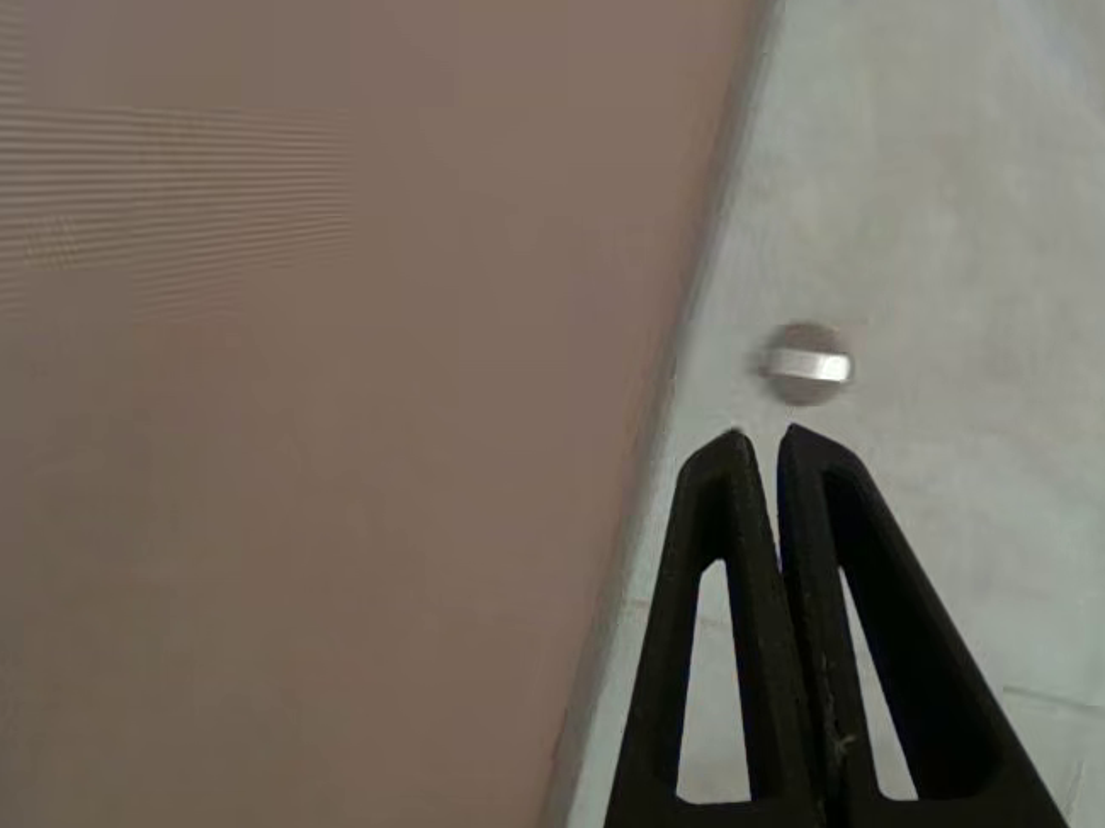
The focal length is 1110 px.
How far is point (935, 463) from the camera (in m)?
0.737
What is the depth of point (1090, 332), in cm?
74.6
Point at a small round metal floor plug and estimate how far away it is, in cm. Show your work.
Position in the image: (808, 368)
Endpoints: (774, 394), (836, 332)
Size in the image = √((836 - 774)² + (394 - 332)²) = 88 px
Real size ≈ 6.1 cm
Depth = focal length · real size / size in the image = 1110 · 6.1 / 88 = 76.9 cm
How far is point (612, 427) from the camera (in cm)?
63.7
